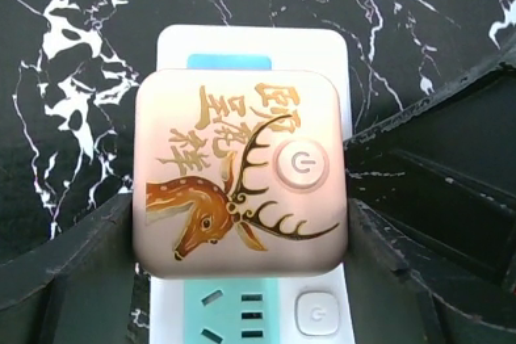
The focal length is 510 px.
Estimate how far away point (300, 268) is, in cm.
13.1
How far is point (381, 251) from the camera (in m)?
0.11
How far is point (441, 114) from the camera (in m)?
0.15
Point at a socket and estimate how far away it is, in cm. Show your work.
Location: (231, 315)
Endpoints: (184, 323), (279, 323)
Size in the image = 279 - 184 = 95 px
Real size ≈ 3.4 cm
Distance from the camera = focal length · real size / size in the image = 510 · 3.4 / 95 = 18.3 cm
